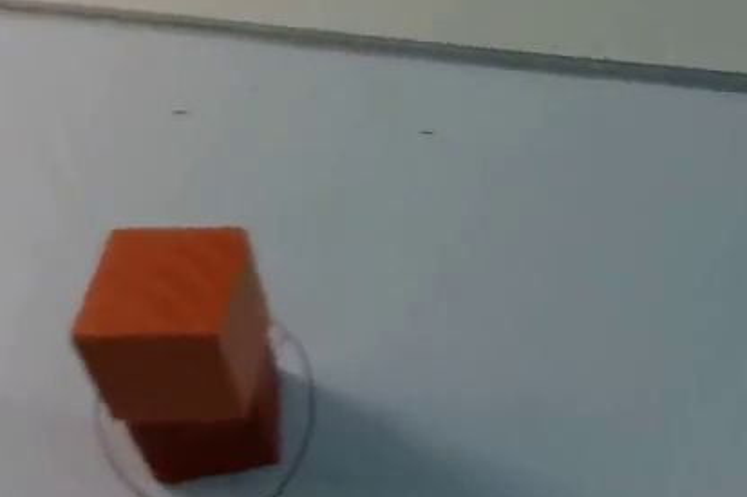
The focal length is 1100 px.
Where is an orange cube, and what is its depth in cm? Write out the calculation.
Location: (172, 322)
Edge pixels: (73, 325), (268, 325)
Size in pixels = 268 - 73 = 195 px
True size ≈ 7.0 cm
Depth = focal length * true size / size in pixels = 1100 * 7.0 / 195 = 39.5 cm
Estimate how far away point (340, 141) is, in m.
0.58
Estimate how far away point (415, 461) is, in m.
0.45
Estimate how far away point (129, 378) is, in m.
0.38
